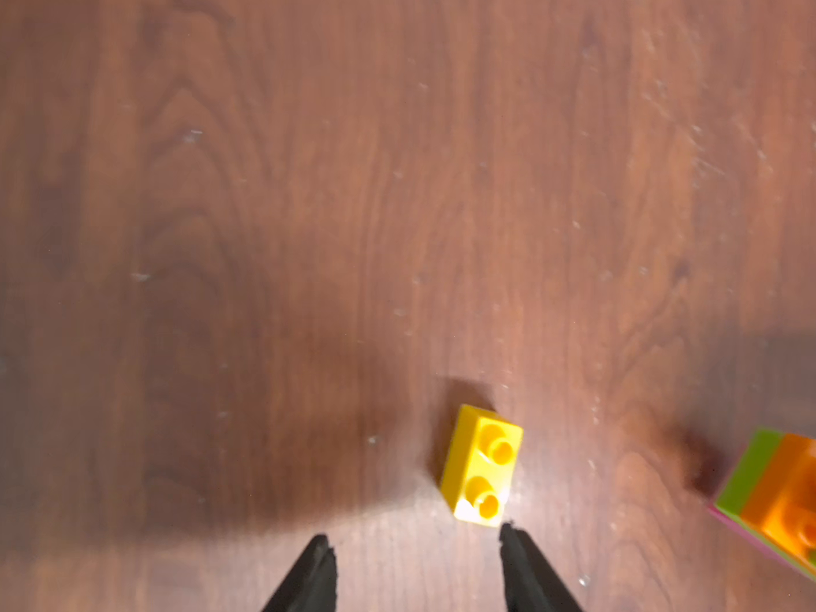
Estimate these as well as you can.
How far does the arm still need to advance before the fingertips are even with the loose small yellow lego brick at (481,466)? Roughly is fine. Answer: Approximately 3 centimeters
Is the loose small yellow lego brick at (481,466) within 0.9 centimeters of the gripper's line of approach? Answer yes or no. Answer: No
